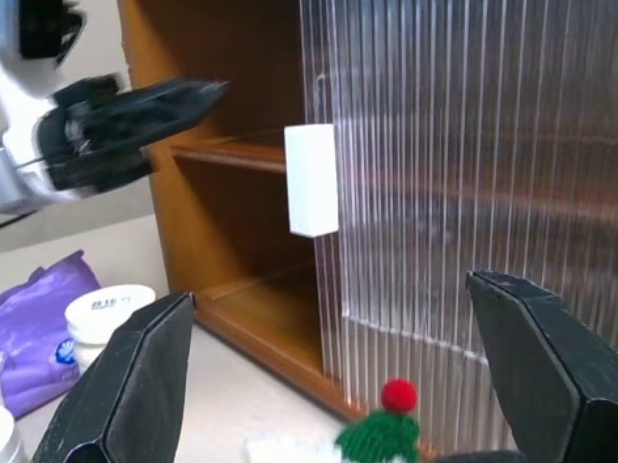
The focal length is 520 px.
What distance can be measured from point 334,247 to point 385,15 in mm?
119

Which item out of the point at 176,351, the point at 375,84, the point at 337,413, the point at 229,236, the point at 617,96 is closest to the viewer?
the point at 176,351

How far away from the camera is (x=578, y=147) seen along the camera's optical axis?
0.192 metres

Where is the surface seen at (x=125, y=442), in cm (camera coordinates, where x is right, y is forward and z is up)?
(-2.5, 6.8, -2.9)

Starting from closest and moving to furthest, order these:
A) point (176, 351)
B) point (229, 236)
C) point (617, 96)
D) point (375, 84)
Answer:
point (176, 351) → point (617, 96) → point (375, 84) → point (229, 236)

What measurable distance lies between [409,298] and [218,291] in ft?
0.864

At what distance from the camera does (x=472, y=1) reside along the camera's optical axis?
0.685ft

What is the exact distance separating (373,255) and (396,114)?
73 millimetres

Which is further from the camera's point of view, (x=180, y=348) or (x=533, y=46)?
(x=533, y=46)

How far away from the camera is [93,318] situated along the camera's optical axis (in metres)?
0.274

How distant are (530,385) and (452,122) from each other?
0.531ft

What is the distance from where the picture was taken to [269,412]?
33.5 centimetres

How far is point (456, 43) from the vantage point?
21.7 centimetres

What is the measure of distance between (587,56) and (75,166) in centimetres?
24.8

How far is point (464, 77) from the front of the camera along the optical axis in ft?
0.713

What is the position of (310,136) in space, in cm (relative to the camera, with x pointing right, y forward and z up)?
(0.1, 26.3, 4.7)

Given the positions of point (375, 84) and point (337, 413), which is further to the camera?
point (337, 413)

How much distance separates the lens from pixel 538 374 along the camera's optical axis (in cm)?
7.9

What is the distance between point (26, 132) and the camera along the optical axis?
28.6 centimetres

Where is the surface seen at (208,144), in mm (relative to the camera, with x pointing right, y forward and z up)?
(-82, 421, 71)

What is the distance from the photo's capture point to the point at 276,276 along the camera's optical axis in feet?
1.735

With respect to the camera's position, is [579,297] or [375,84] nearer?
[579,297]

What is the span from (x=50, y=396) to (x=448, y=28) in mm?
333
